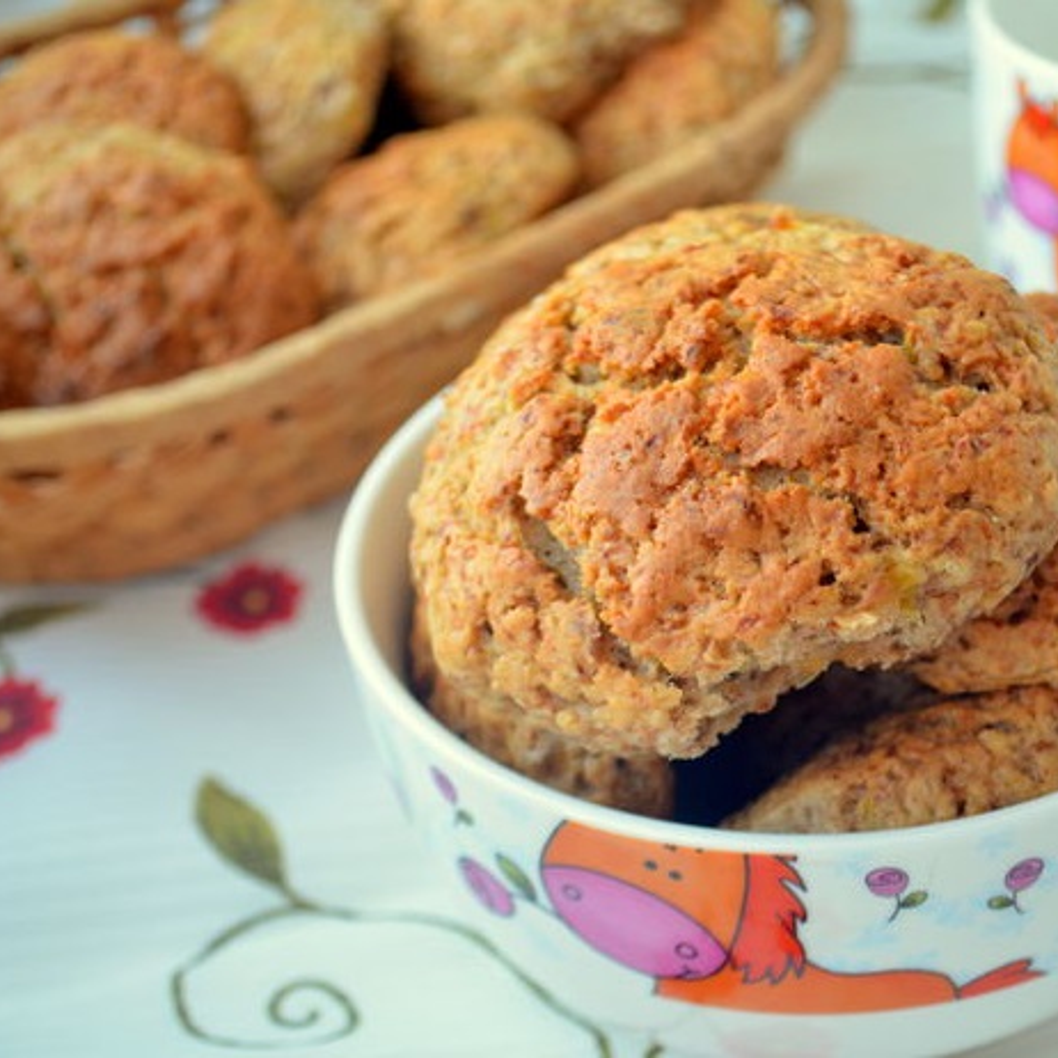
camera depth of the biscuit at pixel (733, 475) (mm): 306
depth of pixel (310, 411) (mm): 435
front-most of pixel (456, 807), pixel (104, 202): pixel (456, 807)
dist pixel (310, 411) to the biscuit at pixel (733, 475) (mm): 146
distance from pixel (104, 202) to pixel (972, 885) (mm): 211
